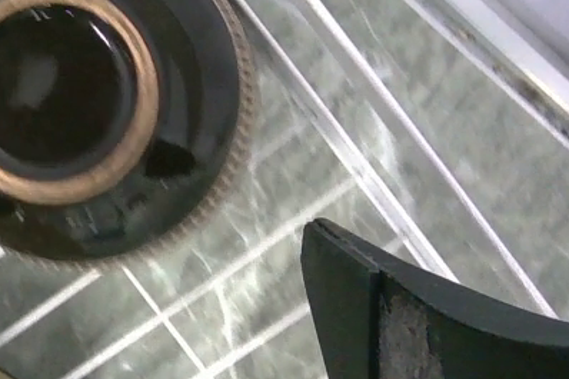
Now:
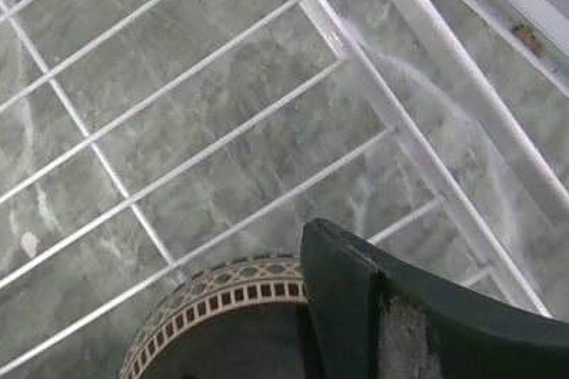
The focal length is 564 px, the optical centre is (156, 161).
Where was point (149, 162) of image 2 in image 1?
hidden
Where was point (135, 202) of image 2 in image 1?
hidden
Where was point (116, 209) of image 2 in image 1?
hidden
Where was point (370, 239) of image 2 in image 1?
[262, 169]
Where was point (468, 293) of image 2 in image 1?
on the gripper
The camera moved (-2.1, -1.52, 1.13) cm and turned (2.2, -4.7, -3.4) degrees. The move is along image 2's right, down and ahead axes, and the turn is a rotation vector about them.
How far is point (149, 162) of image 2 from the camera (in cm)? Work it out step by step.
Match in image 1: hidden, so can't triangulate
Estimated depth ≈ 23.6 cm
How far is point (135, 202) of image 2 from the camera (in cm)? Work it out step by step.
Match in image 1: hidden, so can't triangulate
Estimated depth ≈ 23.7 cm
